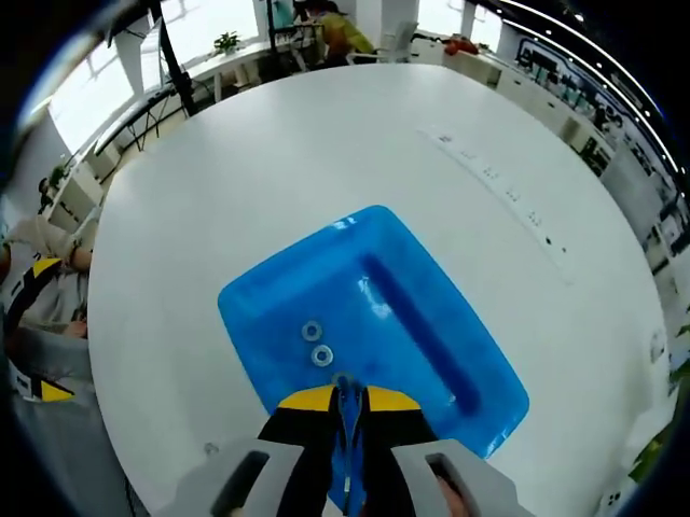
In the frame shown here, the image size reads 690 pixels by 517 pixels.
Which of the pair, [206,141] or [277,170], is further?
[206,141]

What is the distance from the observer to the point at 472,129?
11.54 inches

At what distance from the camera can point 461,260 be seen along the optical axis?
7.39 inches

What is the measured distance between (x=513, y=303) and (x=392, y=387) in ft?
0.44

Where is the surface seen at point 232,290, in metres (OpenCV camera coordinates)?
(-0.067, 0.008, 0.121)

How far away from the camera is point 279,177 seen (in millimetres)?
233

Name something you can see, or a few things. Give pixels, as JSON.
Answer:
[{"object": "tweezers", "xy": [347, 425]}]

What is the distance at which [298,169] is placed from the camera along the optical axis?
0.779 ft

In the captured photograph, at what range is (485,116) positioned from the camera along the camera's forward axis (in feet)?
1.08

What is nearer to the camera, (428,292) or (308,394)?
(308,394)

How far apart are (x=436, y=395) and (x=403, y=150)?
0.893ft

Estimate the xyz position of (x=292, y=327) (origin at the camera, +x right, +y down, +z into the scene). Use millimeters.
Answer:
(-41, 38, 162)

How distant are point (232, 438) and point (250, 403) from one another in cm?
3.8

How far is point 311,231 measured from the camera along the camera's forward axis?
0.20 meters

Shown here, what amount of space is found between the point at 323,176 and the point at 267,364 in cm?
19.5

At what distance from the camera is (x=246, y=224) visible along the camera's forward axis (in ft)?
0.68

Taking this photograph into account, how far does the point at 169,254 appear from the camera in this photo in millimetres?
195

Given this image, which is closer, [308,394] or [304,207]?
[308,394]
